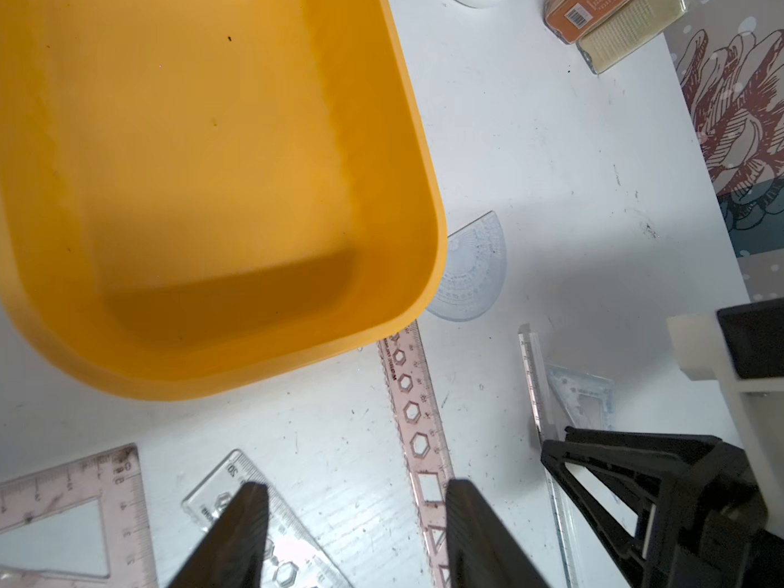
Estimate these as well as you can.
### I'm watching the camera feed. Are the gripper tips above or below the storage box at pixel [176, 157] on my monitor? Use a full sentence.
In the shot, the gripper tips are below the storage box at pixel [176, 157].

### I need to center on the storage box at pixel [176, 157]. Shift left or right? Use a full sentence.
Relative to my fingers, the storage box at pixel [176, 157] is on my left.

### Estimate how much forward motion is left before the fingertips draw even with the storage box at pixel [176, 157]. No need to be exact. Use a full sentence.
To be level with the storage box at pixel [176, 157], the gripper must still advance 0.14 m.

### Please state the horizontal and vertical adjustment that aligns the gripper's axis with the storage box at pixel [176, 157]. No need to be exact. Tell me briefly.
Go 0.09 m left and 0.05 m up.

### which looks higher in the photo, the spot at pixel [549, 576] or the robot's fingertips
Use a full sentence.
The robot's fingertips are higher in the photo.

